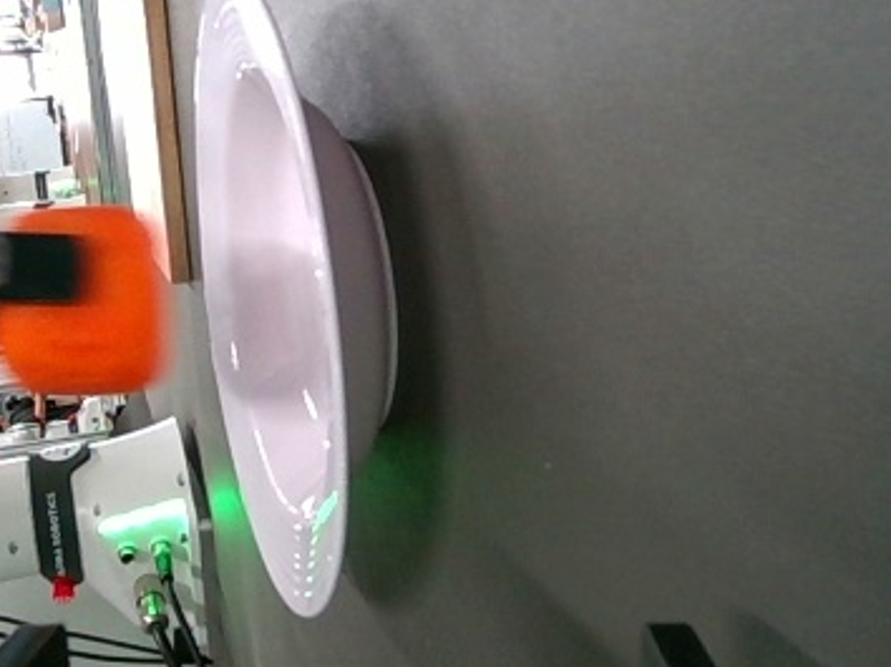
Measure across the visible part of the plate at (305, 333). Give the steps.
Physical span ~ 16.4 cm
Edge pixels: (267, 9), (332, 592)
Span in pixels = sqrt((332 - 267)**2 + (592 - 9)**2) = 587 px
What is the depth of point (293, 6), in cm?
37.3
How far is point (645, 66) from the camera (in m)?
0.166
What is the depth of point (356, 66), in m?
0.309
